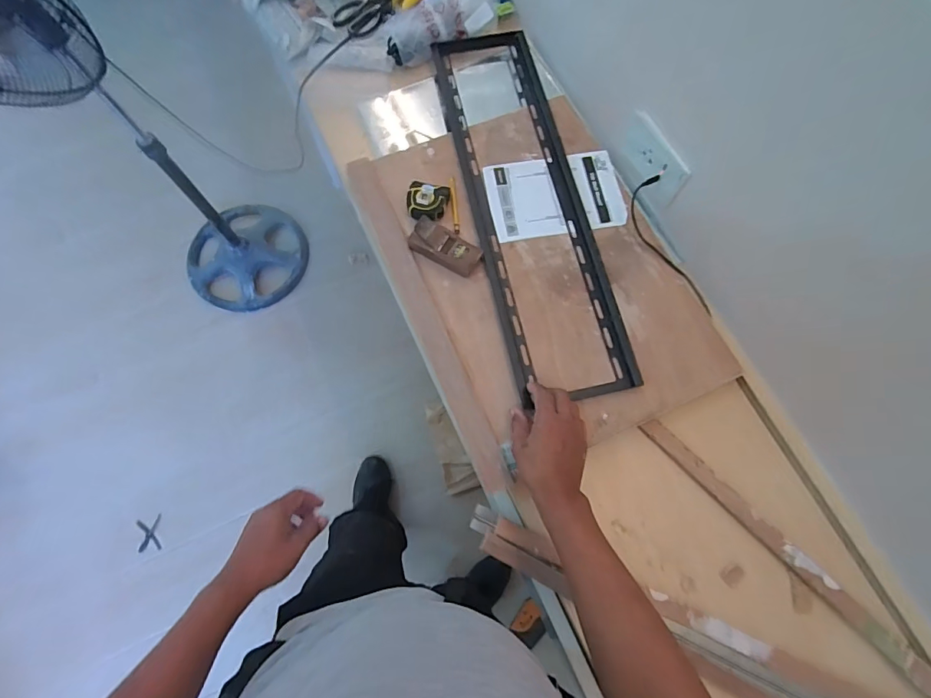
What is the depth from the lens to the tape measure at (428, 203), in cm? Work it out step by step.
Edge pixels: (405, 199), (450, 199)
Physical size across the line of sight ≈ 6.7 cm
Apparent size = 450 − 405 = 45 px
Focal length ≈ 450 px
Distance = focal length × physical size ÷ apparent size = 450 × 6.7 ÷ 45 = 67.0 cm
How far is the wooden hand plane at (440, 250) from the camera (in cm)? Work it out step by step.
Edge pixels: (413, 230), (479, 265)
Physical size across the line of sight ≈ 10.9 cm
Apparent size = √((479 − 413)² + (265 − 230)²) = 75 px
Distance = focal length × physical size ÷ apparent size = 450 × 10.9 ÷ 75 = 65.4 cm
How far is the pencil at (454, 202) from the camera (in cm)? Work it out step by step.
Edge pixels: (450, 178), (457, 234)
Physical size across the line of sight ≈ 8.6 cm
Apparent size = √((457 − 450)² + (234 − 178)²) = 56 px
Distance = focal length × physical size ÷ apparent size = 450 × 8.6 ÷ 56 = 69.1 cm
